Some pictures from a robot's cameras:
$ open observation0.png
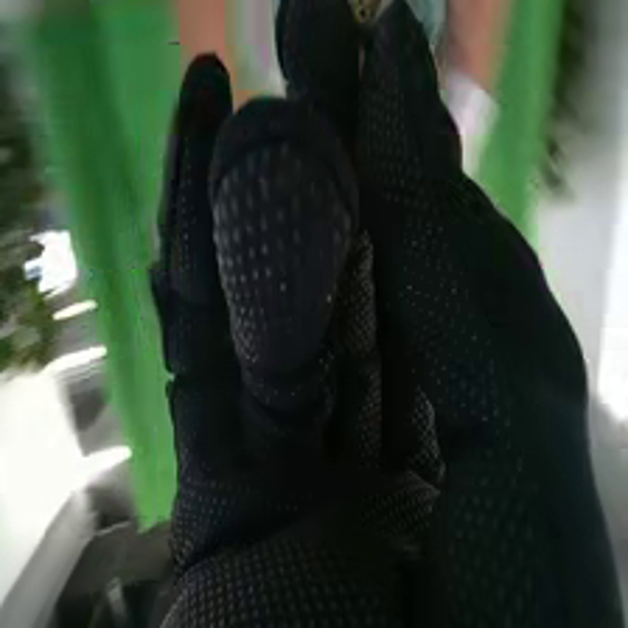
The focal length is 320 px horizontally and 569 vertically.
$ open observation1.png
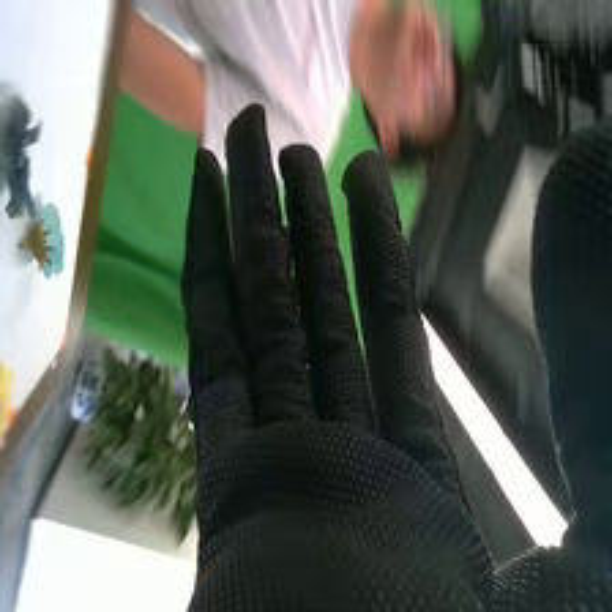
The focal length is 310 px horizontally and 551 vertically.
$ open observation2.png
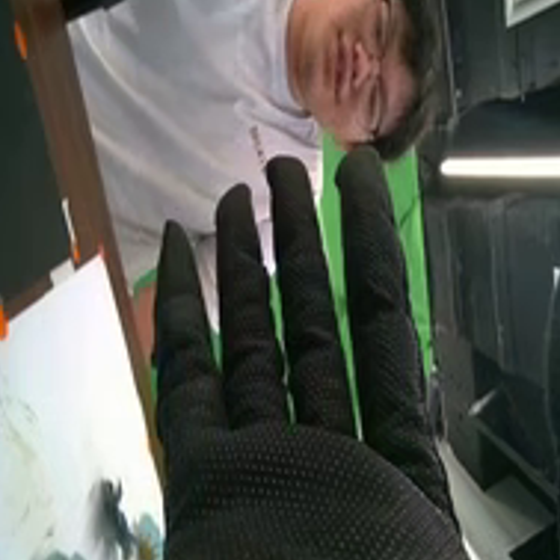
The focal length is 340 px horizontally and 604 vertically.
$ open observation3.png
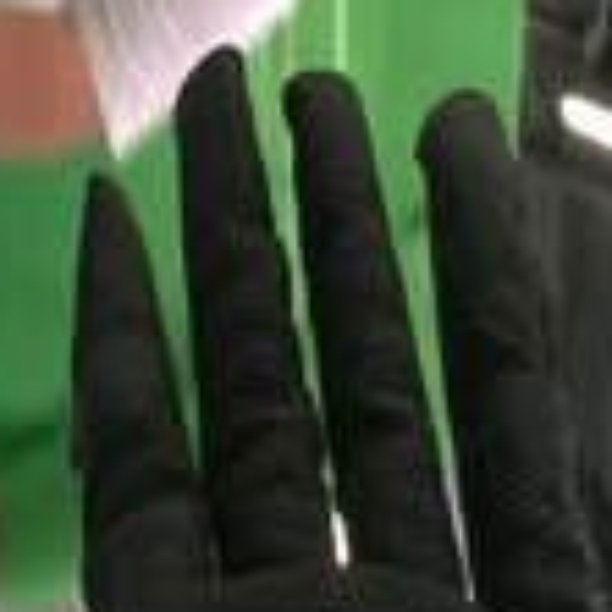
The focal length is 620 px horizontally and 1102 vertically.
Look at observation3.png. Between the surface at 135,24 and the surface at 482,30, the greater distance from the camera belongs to the surface at 482,30.
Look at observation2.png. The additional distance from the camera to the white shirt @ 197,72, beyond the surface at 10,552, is 0.3 meters.
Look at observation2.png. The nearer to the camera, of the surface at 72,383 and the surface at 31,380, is the surface at 31,380.
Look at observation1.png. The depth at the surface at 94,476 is 2.4 meters.
